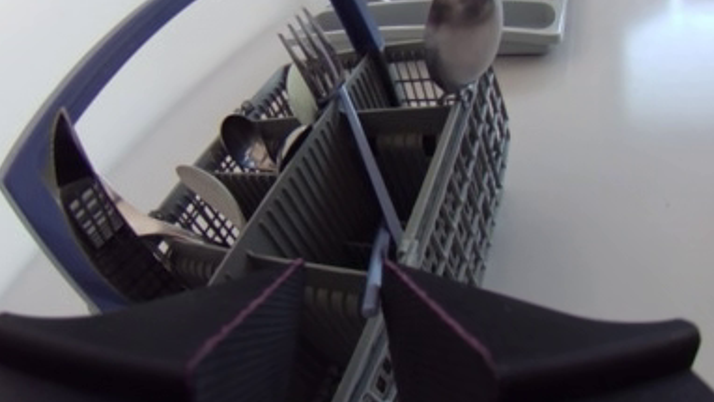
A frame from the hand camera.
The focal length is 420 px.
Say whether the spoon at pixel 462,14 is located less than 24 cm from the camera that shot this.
yep
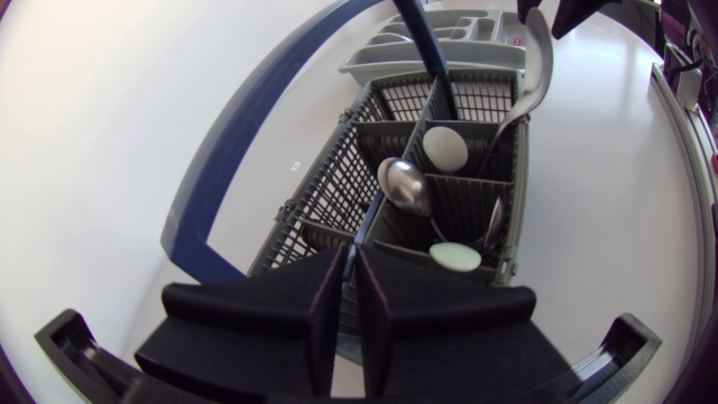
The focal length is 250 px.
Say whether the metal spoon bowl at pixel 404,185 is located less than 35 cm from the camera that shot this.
yep
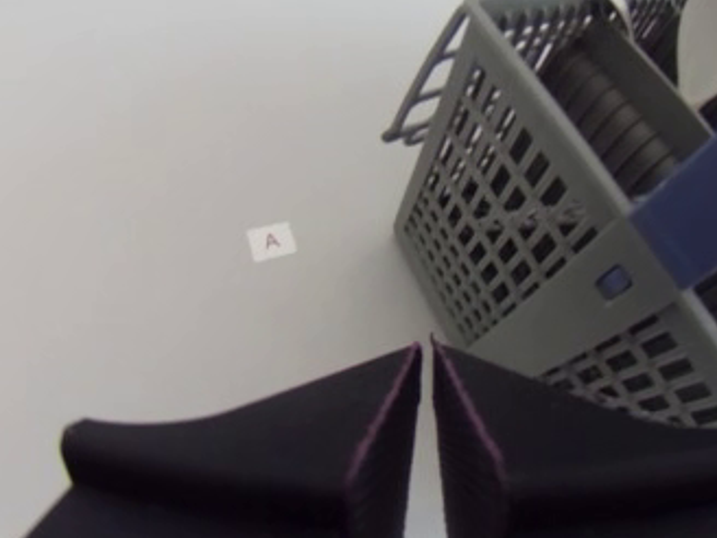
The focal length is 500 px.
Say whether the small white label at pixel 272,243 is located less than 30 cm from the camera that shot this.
yep
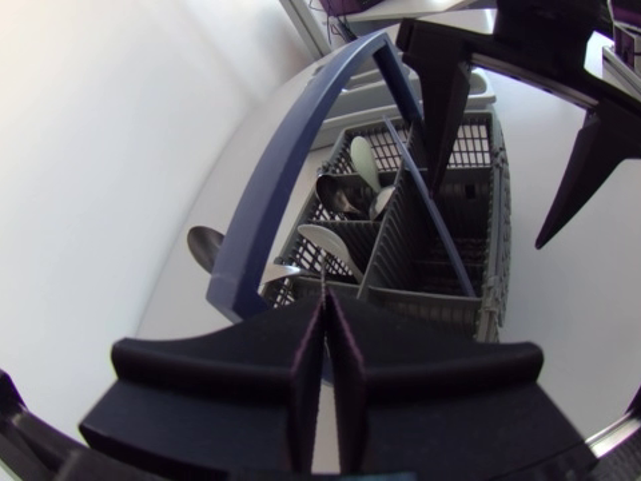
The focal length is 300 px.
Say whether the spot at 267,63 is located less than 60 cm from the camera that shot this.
nope
